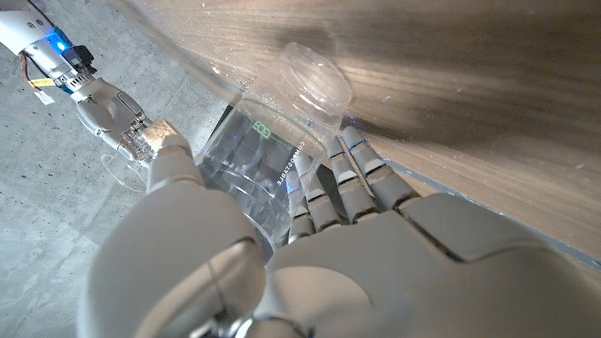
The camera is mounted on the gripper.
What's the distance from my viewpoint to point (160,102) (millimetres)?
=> around 841 mm
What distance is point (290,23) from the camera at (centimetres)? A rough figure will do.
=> around 12 cm
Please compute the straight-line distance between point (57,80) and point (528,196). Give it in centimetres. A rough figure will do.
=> around 61 cm
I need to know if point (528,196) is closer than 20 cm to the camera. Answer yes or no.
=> yes
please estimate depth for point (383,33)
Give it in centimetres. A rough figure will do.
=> around 9 cm
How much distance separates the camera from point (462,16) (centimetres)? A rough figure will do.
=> around 7 cm
